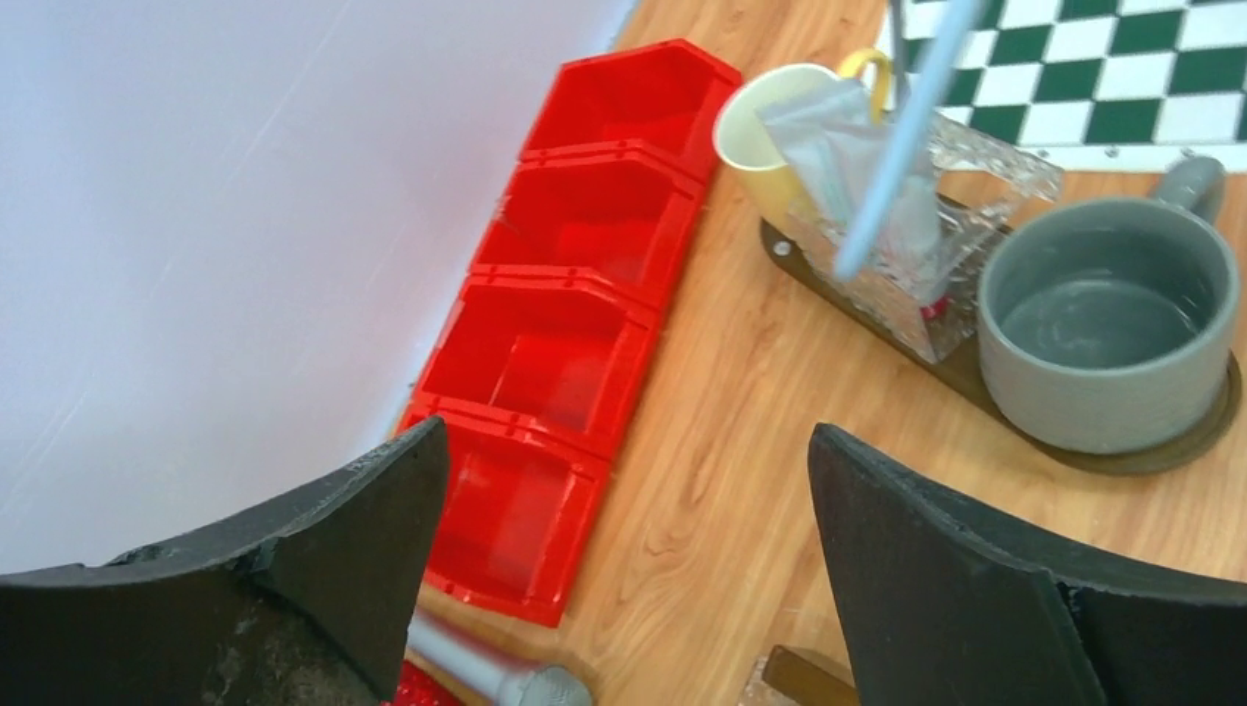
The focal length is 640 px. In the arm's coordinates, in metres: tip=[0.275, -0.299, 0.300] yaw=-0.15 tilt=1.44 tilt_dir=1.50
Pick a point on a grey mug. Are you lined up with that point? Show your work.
Grey mug: pixel (1110, 278)
Going straight down, the gripper lands at: (888, 607)
Error right in the image ≈ 0.148 m
Error up in the image ≈ 0.139 m
Image right, in the arm's axes = (cos(yaw), sin(yaw)) = (cos(-0.15), sin(-0.15)) = (0.989, -0.149)
Image up, in the arm's axes = (-sin(yaw), cos(yaw)) = (0.149, 0.989)
Move = error right × image right + error up × image up = 0.148 × (0.989, -0.149) + 0.139 × (0.149, 0.989) = (0.167, 0.115) m
Target = tip + move = (0.275, -0.299) + (0.167, 0.115) = (0.442, -0.184) m
Length of the move = √(0.167² + 0.115²) = 0.203 m
Lined up (within 0.02 m)? 0.203 ≥ 0.02, so no
